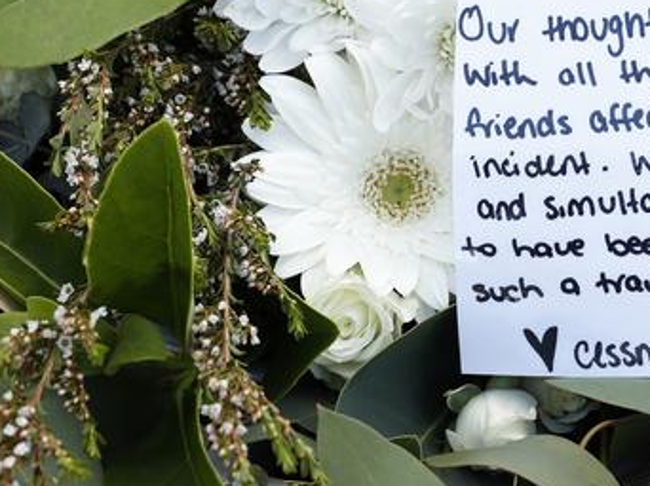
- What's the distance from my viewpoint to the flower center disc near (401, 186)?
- roughly 57.9 centimeters
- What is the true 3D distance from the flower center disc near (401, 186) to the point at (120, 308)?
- roughly 8.8 centimeters
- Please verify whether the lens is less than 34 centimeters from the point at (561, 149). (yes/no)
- no
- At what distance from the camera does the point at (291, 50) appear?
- roughly 57.4 centimeters
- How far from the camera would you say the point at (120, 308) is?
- roughly 52.8 centimeters
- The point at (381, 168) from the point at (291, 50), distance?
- roughly 4.0 centimeters
